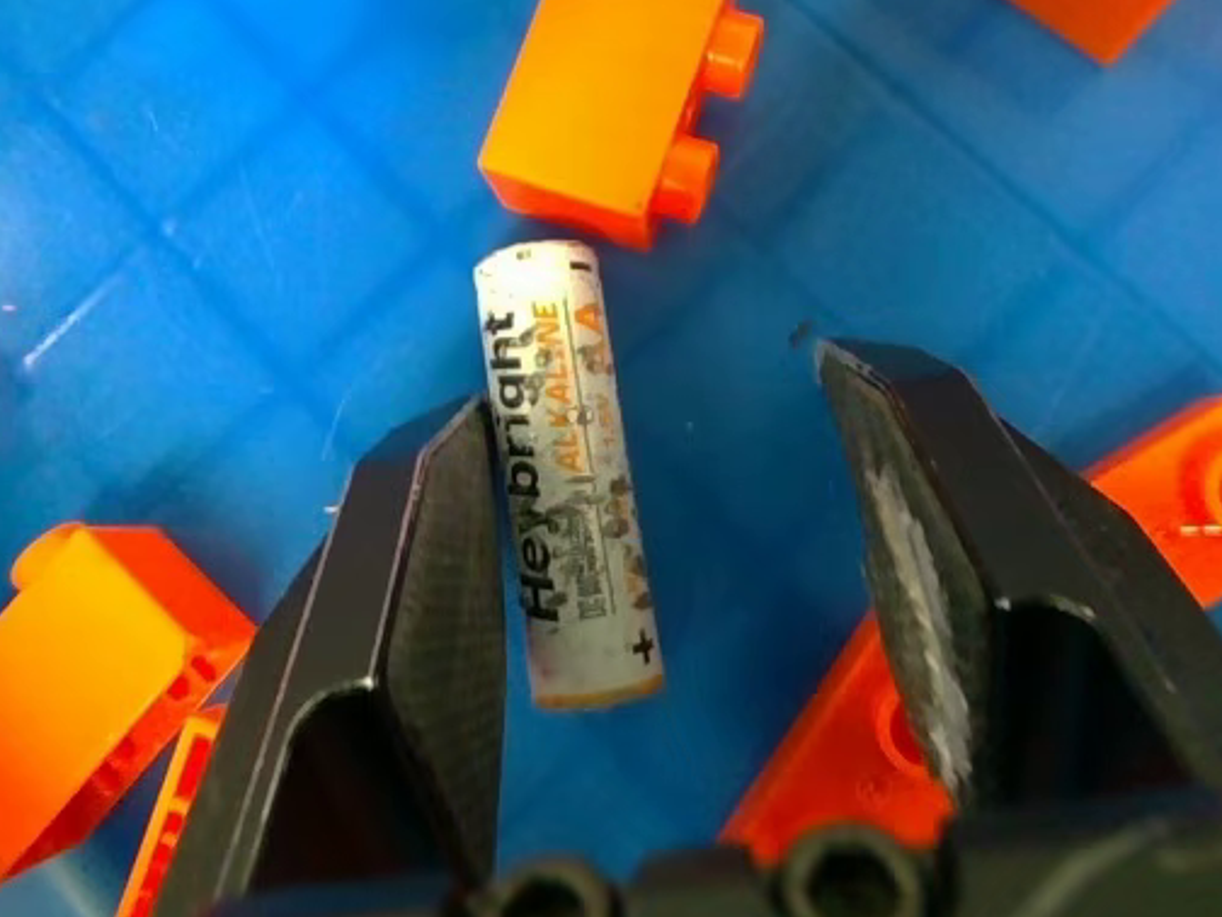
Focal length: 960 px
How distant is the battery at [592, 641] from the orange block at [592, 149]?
around 5.2 cm
